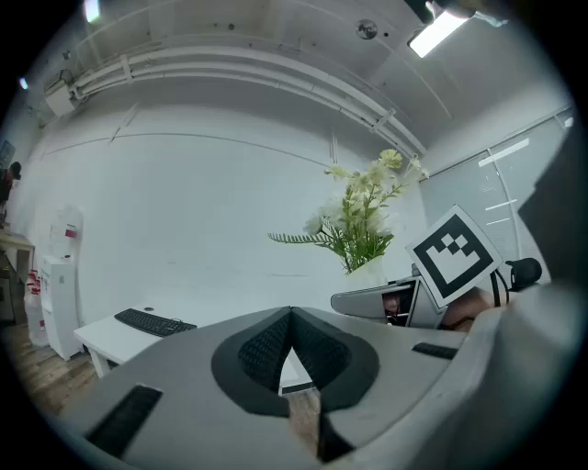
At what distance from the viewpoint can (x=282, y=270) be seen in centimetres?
105.4

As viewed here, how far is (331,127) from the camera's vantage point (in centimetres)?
157.9

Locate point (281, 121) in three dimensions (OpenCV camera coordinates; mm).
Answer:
(-146, -1314, 1337)

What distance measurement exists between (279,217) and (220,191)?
1.729 ft

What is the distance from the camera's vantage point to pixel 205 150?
3.295ft

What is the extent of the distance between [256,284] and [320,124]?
200.0 cm

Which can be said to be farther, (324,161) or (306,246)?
(324,161)

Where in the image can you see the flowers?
[367,207]

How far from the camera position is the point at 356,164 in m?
1.582

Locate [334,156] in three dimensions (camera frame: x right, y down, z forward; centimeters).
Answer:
(47.4, -91.9, 145.8)

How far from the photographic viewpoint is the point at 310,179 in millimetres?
1299

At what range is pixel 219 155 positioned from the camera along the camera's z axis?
3.416ft

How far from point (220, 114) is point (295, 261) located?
171.1 centimetres

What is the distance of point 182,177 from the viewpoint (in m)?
0.909

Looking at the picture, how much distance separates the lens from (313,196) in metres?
1.273

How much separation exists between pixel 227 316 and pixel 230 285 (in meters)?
0.231

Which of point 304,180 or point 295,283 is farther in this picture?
point 304,180

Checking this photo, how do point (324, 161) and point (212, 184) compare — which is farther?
point (324, 161)
